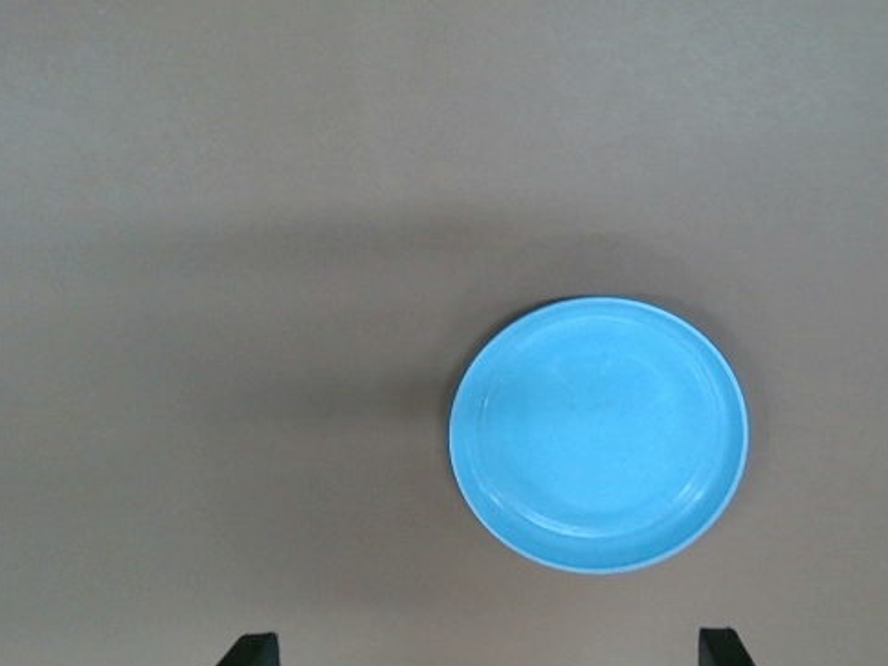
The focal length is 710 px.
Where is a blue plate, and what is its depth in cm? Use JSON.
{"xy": [599, 419], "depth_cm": 48.5}
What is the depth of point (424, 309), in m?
0.469
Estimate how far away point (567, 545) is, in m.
0.507
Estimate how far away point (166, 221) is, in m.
0.456
